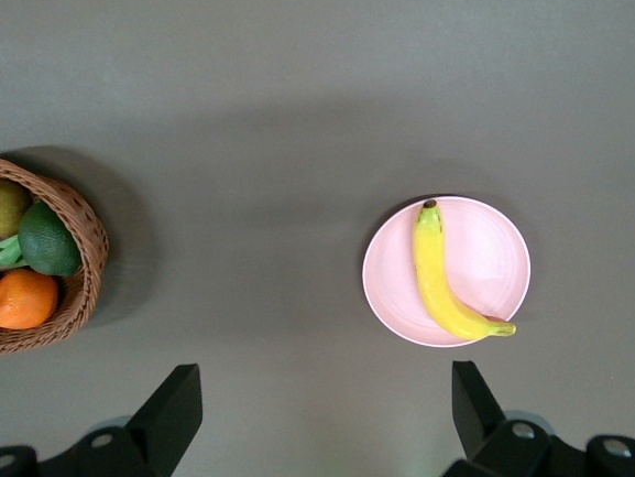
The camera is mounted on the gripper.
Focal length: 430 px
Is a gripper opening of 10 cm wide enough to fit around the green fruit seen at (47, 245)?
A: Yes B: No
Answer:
A
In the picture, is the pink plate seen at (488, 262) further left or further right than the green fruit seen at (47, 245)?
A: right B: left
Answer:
A
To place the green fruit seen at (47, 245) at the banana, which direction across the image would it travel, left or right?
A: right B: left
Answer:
A
